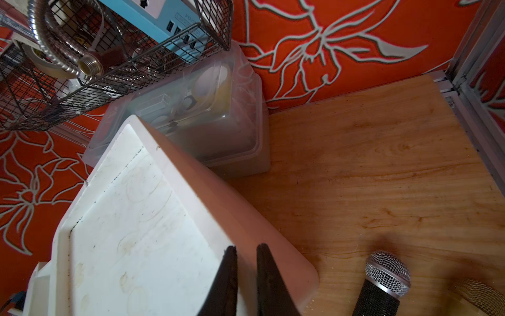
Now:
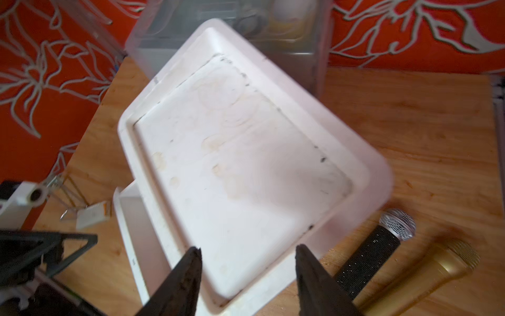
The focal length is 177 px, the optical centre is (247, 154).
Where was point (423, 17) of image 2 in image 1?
[335, 50]
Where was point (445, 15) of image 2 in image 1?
[353, 42]
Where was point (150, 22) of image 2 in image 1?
[104, 128]
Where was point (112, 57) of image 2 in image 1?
hidden
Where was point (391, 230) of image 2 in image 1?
[378, 284]
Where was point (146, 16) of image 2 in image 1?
[102, 125]
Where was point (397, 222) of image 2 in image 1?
[381, 272]
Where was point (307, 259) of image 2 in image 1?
on the gripper
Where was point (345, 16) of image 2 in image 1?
[270, 70]
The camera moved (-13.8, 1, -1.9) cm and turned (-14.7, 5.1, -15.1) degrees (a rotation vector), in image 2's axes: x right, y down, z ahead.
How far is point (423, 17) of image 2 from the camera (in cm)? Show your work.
In image 1: (335, 50)
Lens distortion: small, but non-square pixels can throw off triangulation
Depth ≈ 35.2 cm
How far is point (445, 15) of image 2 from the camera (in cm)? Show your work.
In image 1: (353, 42)
Lens distortion: small, but non-square pixels can throw off triangulation
Depth ≈ 33.8 cm
